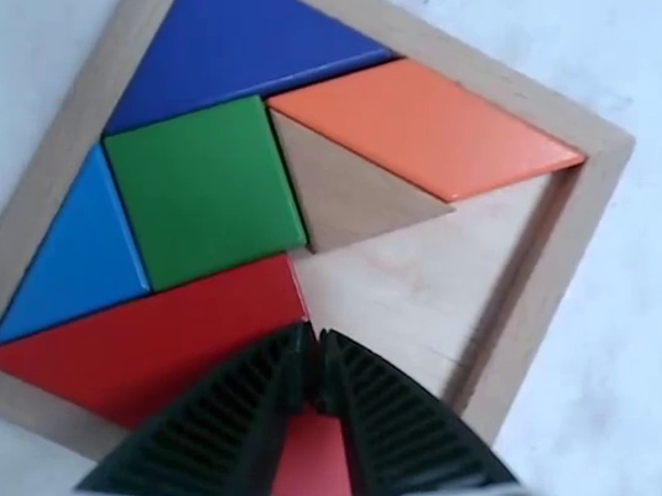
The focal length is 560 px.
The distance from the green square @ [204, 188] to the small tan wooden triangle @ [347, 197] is 0.035 m.
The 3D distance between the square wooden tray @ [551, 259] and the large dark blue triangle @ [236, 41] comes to 0.096 m.
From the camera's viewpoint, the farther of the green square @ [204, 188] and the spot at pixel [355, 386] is the green square @ [204, 188].
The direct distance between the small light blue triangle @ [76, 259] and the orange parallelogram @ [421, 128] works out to 0.090 m.
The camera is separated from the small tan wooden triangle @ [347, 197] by 0.138 m.
